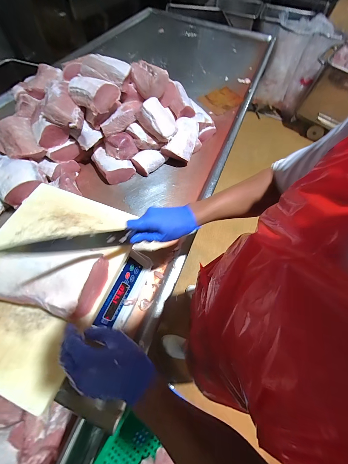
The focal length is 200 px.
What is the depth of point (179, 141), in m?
0.762
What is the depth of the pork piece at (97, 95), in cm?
67.8
